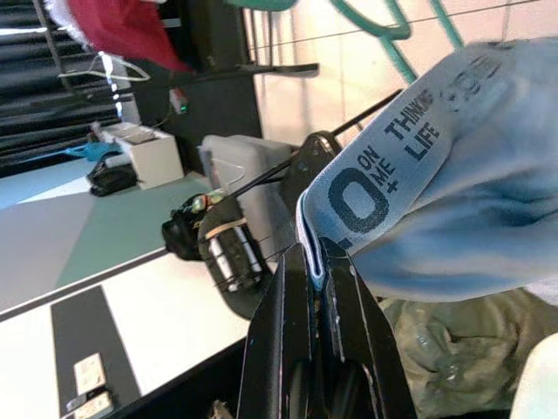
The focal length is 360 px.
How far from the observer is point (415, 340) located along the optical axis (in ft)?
2.815

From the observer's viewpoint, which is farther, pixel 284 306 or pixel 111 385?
pixel 111 385

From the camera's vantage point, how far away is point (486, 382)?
88.1 cm

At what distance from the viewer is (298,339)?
73 mm

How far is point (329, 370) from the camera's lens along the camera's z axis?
70 mm

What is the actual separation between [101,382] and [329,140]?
1.042 m

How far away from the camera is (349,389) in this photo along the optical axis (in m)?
0.066

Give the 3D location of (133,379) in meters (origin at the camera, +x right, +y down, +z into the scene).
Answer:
(-0.473, 0.546, 1.118)

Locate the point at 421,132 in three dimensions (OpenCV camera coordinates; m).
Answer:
(0.055, -0.030, 0.138)

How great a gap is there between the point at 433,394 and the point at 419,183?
92.8 cm

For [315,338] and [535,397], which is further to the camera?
[535,397]

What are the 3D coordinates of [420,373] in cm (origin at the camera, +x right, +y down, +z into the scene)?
(33.8, 40.2, 85.5)

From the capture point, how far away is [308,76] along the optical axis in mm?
1488

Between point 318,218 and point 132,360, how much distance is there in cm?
129.8

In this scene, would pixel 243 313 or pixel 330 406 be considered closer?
pixel 330 406

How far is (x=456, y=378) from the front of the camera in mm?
889

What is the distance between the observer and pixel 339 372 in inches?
2.64

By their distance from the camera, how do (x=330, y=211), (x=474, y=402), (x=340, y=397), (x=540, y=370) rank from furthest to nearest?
1. (x=474, y=402)
2. (x=540, y=370)
3. (x=330, y=211)
4. (x=340, y=397)

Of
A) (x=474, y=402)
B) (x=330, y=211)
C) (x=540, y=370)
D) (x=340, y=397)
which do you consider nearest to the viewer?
(x=340, y=397)

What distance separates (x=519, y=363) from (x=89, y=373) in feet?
4.205

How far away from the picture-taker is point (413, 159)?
0.436 feet

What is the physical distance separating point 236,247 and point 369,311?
3.317 feet
